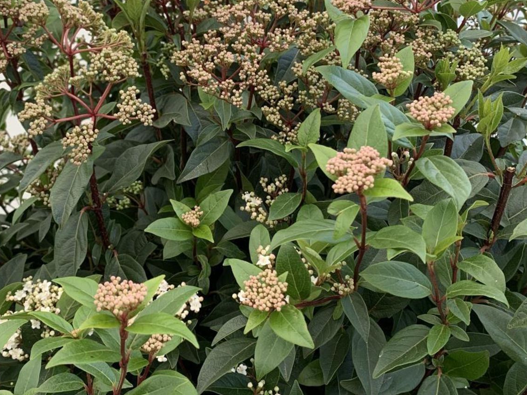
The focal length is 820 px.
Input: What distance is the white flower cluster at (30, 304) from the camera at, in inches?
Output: 25.6 in
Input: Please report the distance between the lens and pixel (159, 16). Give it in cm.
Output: 83.2 cm
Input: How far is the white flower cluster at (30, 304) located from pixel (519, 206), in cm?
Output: 38.6 cm
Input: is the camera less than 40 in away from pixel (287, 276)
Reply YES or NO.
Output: YES
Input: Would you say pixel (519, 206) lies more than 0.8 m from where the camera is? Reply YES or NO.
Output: NO
